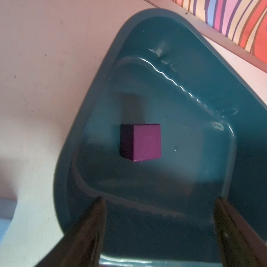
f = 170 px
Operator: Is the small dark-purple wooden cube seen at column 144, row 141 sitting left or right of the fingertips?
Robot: left
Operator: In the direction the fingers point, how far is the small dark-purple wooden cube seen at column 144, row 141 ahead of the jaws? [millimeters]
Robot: about 62 mm
